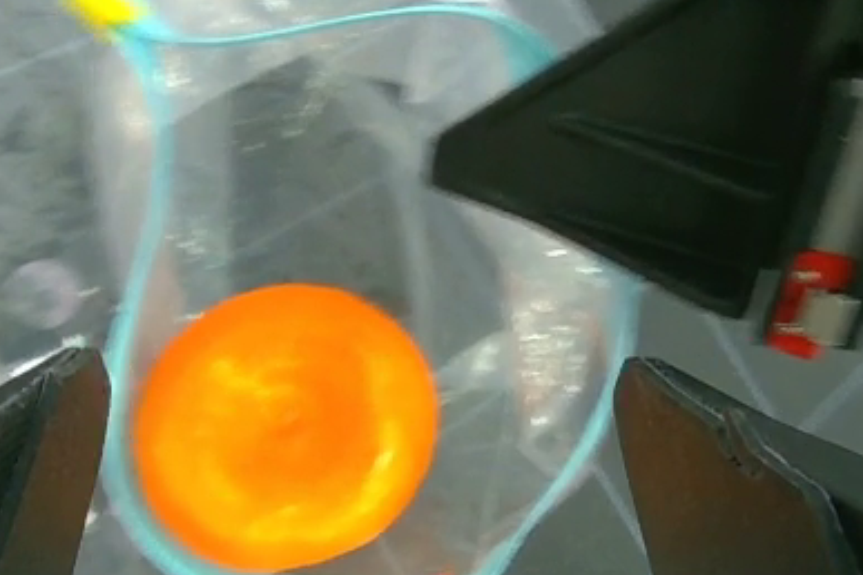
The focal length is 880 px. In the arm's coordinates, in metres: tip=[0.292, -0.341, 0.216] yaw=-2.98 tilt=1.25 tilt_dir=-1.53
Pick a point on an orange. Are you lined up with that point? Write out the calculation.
Orange: at (286, 411)
Spot straight below the gripper: (248, 450)
Gap right in the picture ≈ 0.009 m
Gap up in the picture ≈ 0.011 m
Picture right, in the arm's axes = (cos(yaw), sin(yaw)) = (cos(-2.98), sin(-2.98)) = (-0.987, -0.161)
Picture up, in the arm's axes = (-sin(yaw), cos(yaw)) = (0.161, -0.987)
Move = gap right · picture right + gap up · picture up = 0.009 · (-0.987, -0.161) + 0.011 · (0.161, -0.987) = (-0.007, -0.012) m
Goal = tip + move = (0.292, -0.341) + (-0.007, -0.012) = (0.285, -0.353) m
Length of the move = √((-0.007)² + (-0.012)²) = 0.014 m
Lined up (within 0.02 m)? 0.014 < 0.02, so yes
